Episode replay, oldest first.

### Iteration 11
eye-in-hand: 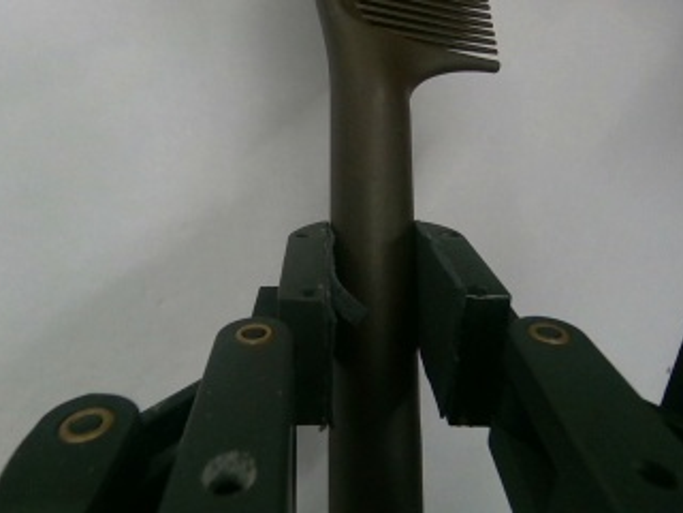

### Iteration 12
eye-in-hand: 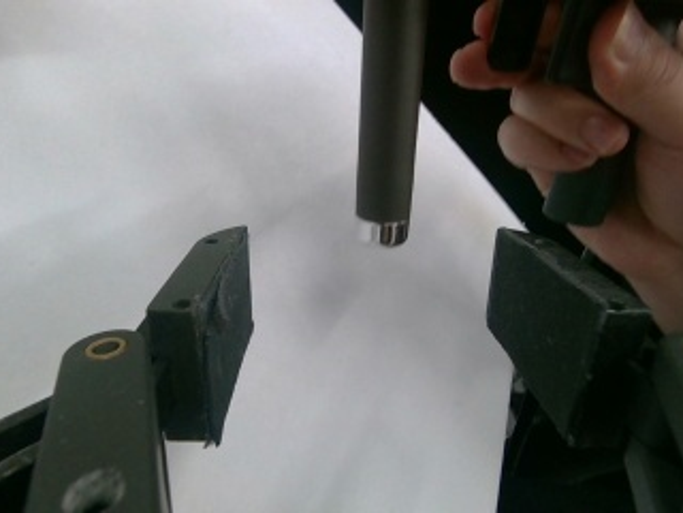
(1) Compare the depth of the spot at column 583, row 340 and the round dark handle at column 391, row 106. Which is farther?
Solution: round dark handle at column 391, row 106
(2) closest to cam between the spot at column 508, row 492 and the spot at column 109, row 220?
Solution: spot at column 109, row 220
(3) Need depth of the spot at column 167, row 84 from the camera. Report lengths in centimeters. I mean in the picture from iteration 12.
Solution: 21.0
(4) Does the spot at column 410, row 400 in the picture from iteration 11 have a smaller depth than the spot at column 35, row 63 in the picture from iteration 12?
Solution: Yes.
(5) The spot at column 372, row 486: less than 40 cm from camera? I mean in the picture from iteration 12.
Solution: Yes.
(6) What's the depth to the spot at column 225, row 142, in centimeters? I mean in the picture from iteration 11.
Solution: 14.3
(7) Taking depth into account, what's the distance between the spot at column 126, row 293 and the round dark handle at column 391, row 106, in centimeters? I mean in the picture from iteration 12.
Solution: 10.4
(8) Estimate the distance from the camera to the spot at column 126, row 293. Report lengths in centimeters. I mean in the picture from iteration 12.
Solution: 14.7
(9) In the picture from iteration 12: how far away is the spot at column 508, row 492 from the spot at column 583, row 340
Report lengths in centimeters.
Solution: 21.6
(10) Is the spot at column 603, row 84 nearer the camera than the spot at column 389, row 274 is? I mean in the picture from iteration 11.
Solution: No.
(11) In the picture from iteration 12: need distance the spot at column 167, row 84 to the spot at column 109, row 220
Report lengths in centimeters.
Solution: 8.6
